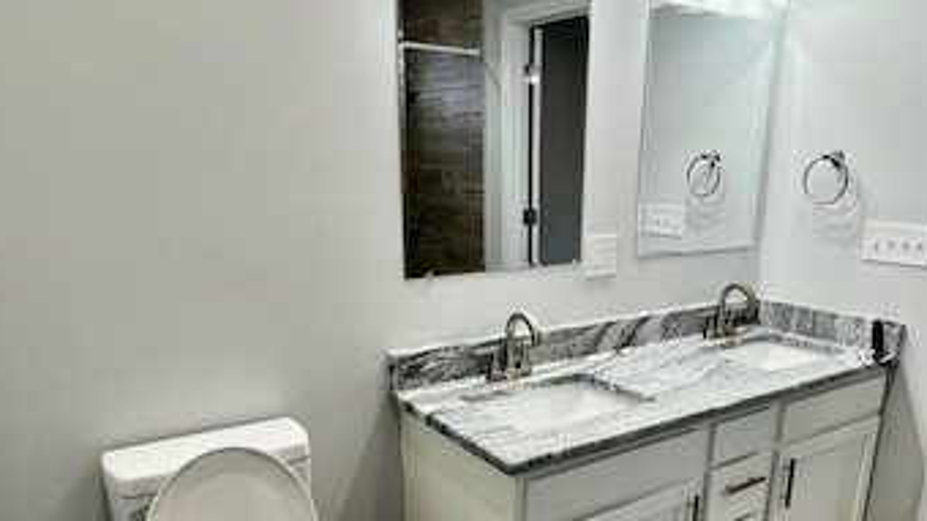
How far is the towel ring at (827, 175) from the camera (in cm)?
244.3
